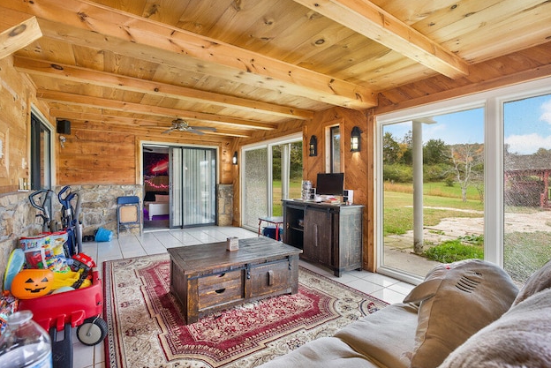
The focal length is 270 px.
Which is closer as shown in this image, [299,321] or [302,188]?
[299,321]

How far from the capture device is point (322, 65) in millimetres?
2917

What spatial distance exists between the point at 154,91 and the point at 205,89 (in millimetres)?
665

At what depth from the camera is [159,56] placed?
2.29 m

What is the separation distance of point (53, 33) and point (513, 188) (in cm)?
420

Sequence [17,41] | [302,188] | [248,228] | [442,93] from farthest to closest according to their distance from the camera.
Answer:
[248,228], [302,188], [442,93], [17,41]

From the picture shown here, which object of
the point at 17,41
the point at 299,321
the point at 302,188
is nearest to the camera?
the point at 17,41

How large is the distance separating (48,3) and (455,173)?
4075 millimetres

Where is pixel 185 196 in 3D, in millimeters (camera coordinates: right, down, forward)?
(-2441, 337, 7219)

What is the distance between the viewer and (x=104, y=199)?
603 centimetres

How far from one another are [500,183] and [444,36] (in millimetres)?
1554

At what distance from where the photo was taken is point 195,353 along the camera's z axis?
2028 mm

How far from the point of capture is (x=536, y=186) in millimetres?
2539

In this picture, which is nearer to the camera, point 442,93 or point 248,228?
point 442,93

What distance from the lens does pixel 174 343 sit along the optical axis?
2.13 meters

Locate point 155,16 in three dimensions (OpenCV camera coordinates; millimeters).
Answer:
(-902, -1264, 1991)

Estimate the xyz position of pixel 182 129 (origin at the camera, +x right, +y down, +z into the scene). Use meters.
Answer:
(-1.73, -1.02, 4.92)

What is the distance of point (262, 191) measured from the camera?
6.72m

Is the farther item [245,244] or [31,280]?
[245,244]

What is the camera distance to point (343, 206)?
3.67 m

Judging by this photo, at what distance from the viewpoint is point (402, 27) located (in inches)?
81.5

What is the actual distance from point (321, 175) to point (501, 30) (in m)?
2.67

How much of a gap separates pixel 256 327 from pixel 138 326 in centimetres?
105
